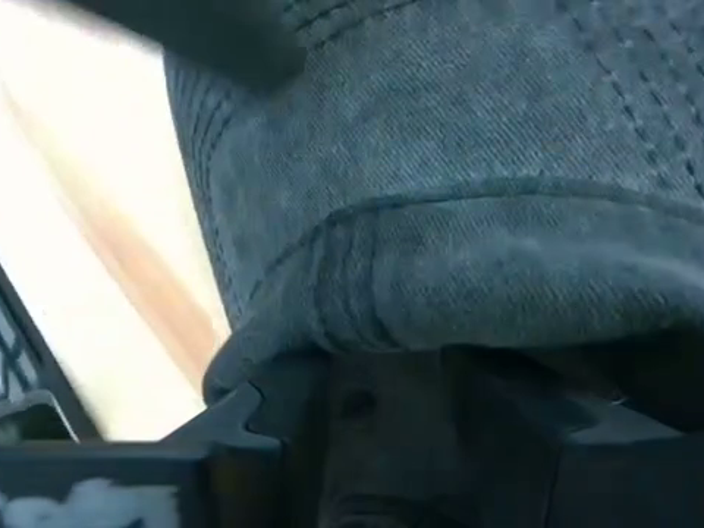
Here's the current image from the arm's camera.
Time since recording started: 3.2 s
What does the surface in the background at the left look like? A bright, pale surface with a tan streak
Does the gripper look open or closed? Open, with its jaws apart
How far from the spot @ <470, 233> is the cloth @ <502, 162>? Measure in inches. The distance is about 0.6 inches.
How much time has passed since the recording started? 3.2 seconds have passed since the recording started.
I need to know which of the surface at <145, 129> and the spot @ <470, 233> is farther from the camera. My answer is the surface at <145, 129>.
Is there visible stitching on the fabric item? Yes, there are lines of stitching on the fabric.
